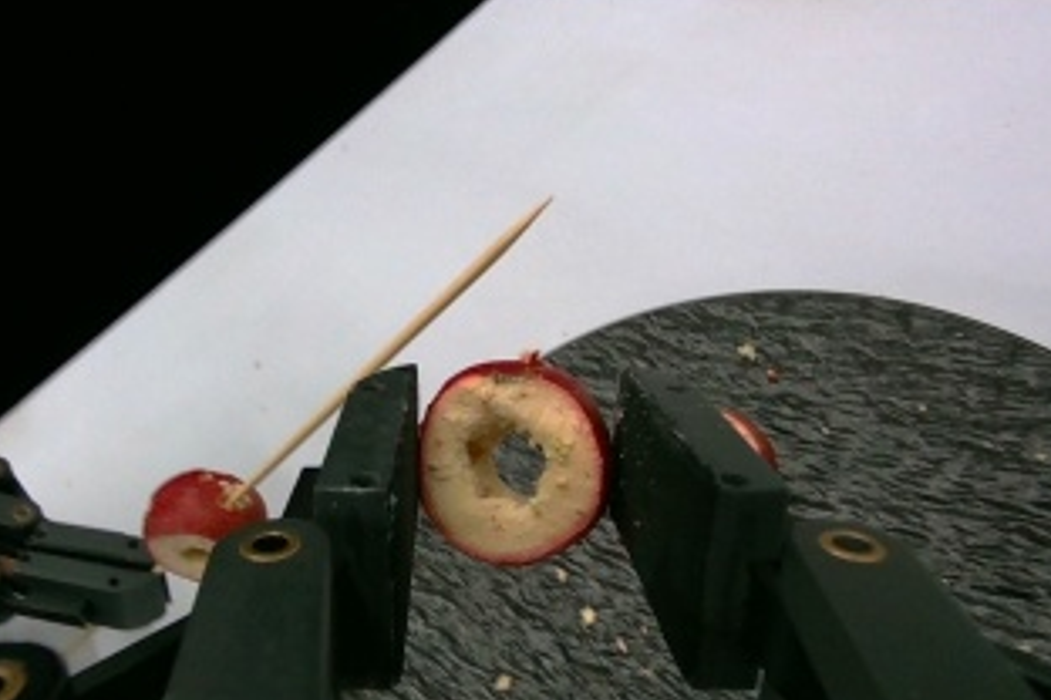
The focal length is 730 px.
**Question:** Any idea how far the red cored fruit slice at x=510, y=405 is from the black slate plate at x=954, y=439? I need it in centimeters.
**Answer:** Roughly 15.0 cm.

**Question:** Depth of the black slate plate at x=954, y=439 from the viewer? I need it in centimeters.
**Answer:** 17.8 cm or so.

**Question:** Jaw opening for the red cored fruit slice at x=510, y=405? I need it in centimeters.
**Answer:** I'd put it at 2.2 cm.

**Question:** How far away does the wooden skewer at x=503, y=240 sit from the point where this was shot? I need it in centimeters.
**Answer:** Approximately 34.3 cm.

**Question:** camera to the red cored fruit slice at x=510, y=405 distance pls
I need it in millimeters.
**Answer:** Maybe 84 mm.

